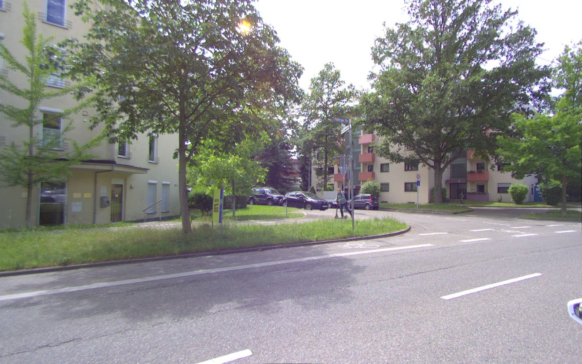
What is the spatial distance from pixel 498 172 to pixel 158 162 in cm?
3922

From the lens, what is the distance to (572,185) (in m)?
41.3

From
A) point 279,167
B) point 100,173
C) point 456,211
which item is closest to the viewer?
point 100,173

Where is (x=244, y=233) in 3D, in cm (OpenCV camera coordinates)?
(-148, 143, 903)

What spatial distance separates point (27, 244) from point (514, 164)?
2585 centimetres

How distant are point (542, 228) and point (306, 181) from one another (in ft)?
156

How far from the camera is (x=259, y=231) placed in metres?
9.51

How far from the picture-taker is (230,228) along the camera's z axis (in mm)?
9486

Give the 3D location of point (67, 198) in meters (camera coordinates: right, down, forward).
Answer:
(-11.09, 0.69, 14.65)

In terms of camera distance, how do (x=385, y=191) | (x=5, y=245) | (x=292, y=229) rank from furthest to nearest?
(x=385, y=191) > (x=292, y=229) > (x=5, y=245)

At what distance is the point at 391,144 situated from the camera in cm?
4207

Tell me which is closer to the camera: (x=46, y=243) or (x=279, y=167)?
(x=46, y=243)

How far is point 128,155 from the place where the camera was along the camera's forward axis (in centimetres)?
1780

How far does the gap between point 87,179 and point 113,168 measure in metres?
1.26

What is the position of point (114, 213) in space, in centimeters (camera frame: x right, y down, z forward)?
(-1024, 162, 1708)

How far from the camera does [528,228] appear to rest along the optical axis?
42.0ft

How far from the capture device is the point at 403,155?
111 feet

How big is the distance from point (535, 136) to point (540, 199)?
1707cm

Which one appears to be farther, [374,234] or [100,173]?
[100,173]

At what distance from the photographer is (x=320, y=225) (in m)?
10.7

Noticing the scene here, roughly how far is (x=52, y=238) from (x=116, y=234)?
1355 millimetres

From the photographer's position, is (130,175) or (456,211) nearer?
(130,175)

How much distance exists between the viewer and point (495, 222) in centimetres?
1509
